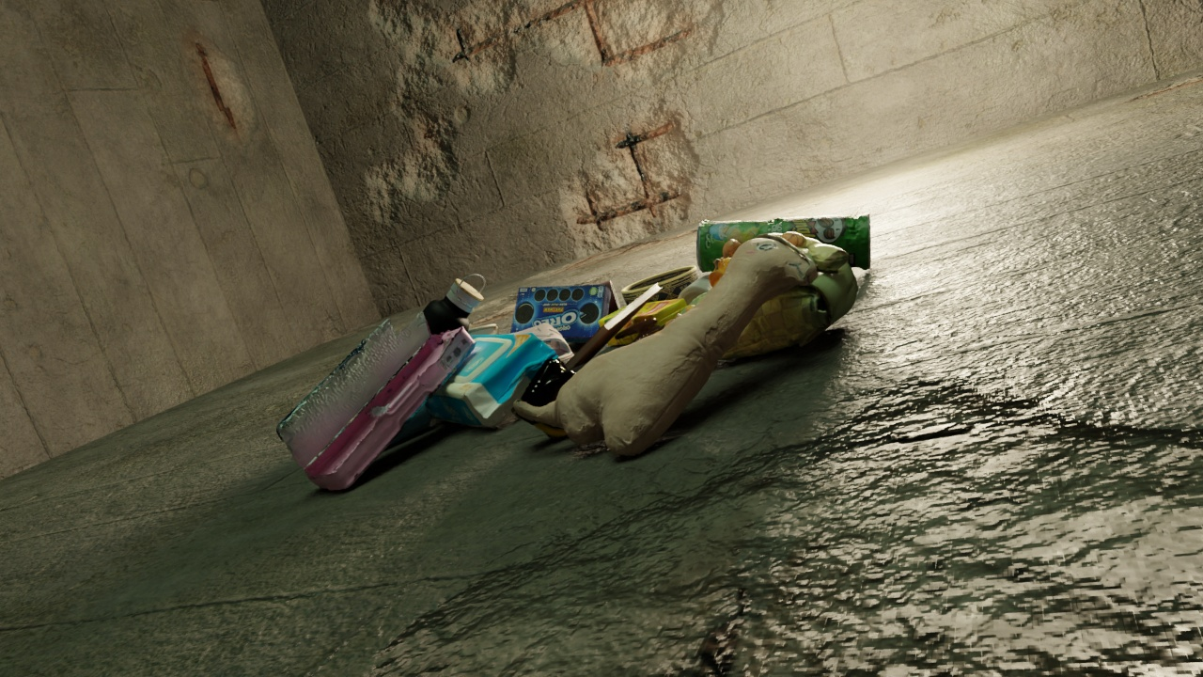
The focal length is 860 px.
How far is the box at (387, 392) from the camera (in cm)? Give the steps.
Opposite edges: (310, 480), (463, 327)
Physical size ≈ 23.8 cm
Apparent size = √((463 − 310)² + (480 − 327)²) = 216 px
Depth = focal length × physical size / apparent size = 860 × 23.8 / 216 = 94.8 cm
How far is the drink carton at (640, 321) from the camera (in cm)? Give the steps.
Opposite edges: (603, 325), (685, 300)
Physical size ≈ 11.4 cm
Apparent size = √((685 − 603)² + (325 − 300)²) = 86 px
Depth = focal length × physical size / apparent size = 860 × 11.4 / 86 = 114.0 cm
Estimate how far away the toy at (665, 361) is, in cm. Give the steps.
Opposite edges: (557, 434), (810, 258)
Physical size ≈ 27.1 cm
Apparent size = √((810 − 557)² + (434 − 258)²) = 308 px
Depth = focal length × physical size / apparent size = 860 × 27.1 / 308 = 75.7 cm
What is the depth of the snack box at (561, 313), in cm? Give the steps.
Opposite edges: (513, 315), (618, 308)
Physical size ≈ 15.4 cm
Apparent size = √((618 − 513)² + (315 − 308)²) = 105 px
Depth = focal length × physical size / apparent size = 860 × 15.4 / 105 = 126.1 cm
